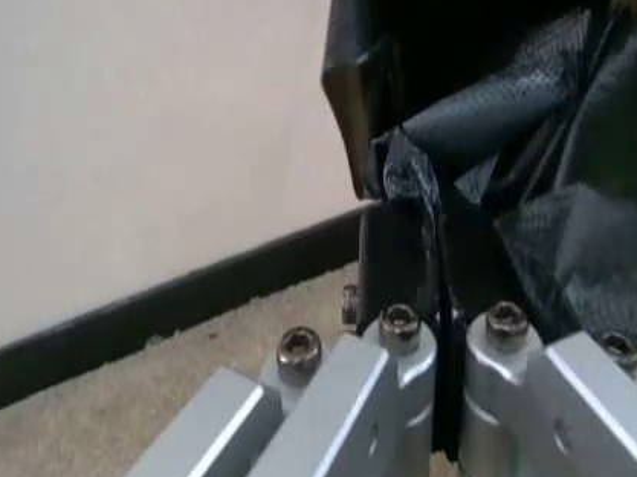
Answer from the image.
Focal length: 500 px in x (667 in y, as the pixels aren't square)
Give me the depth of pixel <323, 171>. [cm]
Estimated at 59.8 cm.

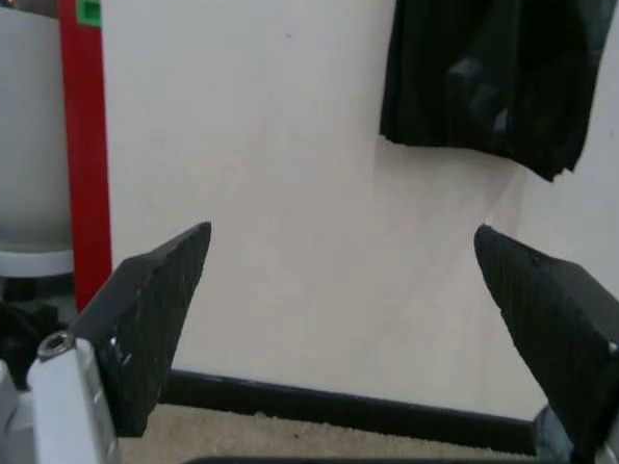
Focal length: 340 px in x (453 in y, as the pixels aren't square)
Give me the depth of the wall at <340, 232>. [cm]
Estimated at 54.2 cm.

